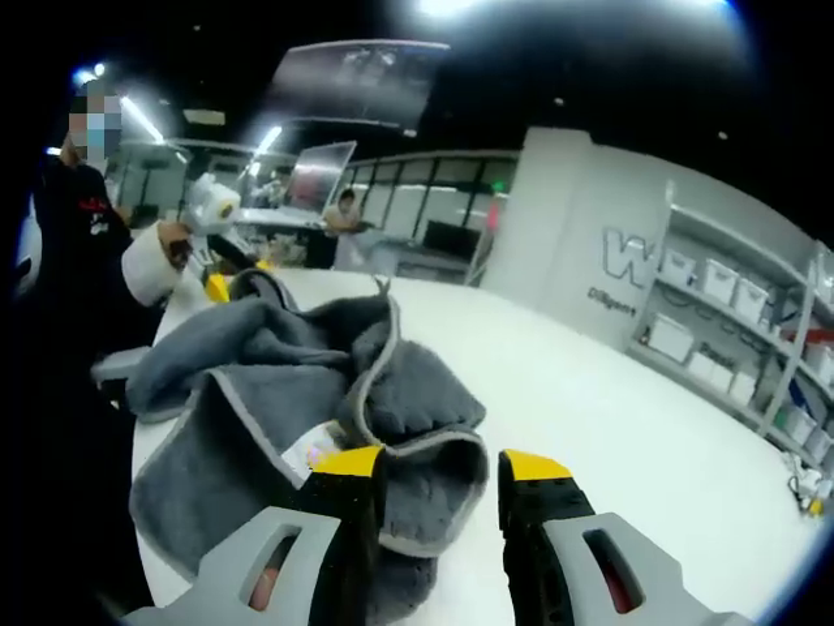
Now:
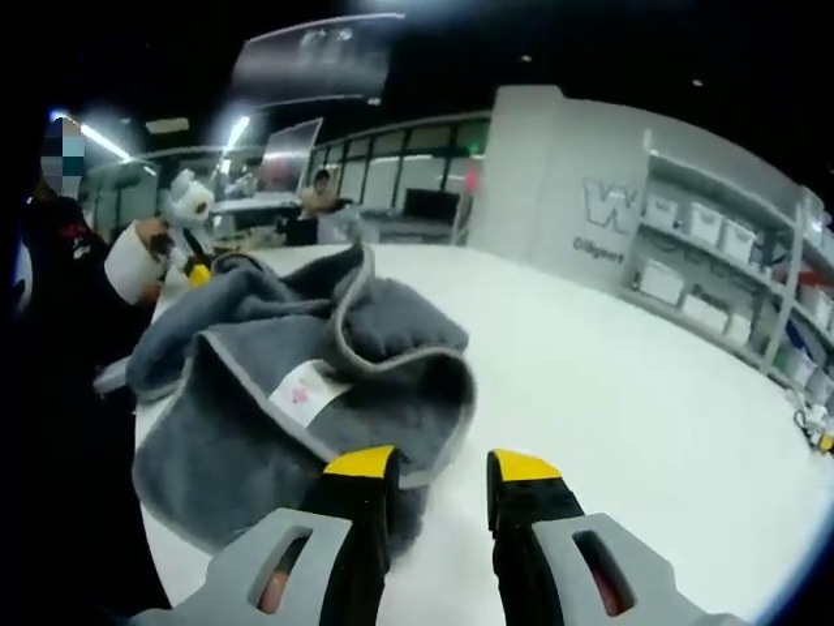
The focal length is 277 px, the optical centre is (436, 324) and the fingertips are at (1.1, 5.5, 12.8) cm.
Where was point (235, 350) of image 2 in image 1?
[246, 398]
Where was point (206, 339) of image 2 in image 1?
[216, 380]
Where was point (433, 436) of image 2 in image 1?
[442, 509]
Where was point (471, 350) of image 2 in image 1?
[485, 422]
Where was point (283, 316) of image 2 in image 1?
[299, 364]
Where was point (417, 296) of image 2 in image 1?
[439, 365]
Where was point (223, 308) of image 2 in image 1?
[236, 341]
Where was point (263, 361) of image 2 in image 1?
[277, 415]
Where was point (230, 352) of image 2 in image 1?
[241, 400]
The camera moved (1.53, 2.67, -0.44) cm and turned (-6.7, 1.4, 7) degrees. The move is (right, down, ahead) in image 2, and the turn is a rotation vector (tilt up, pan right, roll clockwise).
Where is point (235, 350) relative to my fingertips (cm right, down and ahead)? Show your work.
Match in image 1: (246, 398)
Lens distortion: too large to triangulate
Depth by eye ≈ 13.9 cm
Right of the camera ≈ -12.6 cm
Down from the camera ≈ 1.6 cm
From the fingertips = (right, down, depth) - fingertips = (-12.6, 1.6, 13.9) - (1.1, 5.5, 12.8) = (-13.7, -3.9, 1.1) cm
Is that point where the fingertips would close? no
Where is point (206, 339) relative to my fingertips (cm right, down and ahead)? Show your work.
Match in image 1: (216, 380)
Lens distortion: too large to triangulate
Depth by eye ≈ 13.6 cm
Right of the camera ≈ -15.2 cm
Down from the camera ≈ 1.0 cm
From the fingertips = (right, down, depth) - fingertips = (-15.2, 1.0, 13.6) - (1.1, 5.5, 12.8) = (-16.3, -4.5, 0.8) cm
Is that point where the fingertips would close? no
